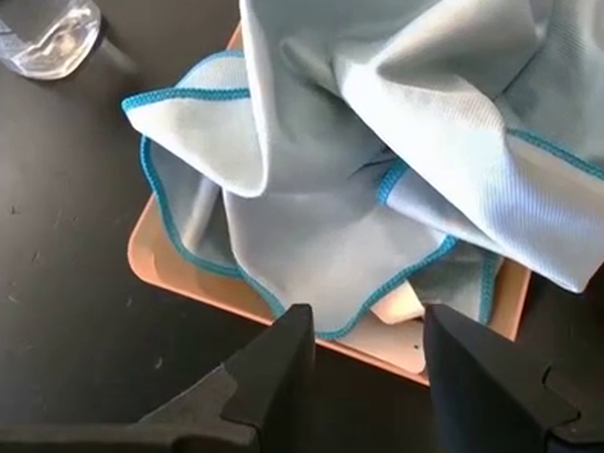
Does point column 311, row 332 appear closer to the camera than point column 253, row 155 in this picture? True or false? True
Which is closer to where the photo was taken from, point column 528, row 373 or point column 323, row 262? Point column 528, row 373
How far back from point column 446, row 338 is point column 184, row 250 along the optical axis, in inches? 5.0 inches
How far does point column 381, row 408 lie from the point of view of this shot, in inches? 10.1 inches
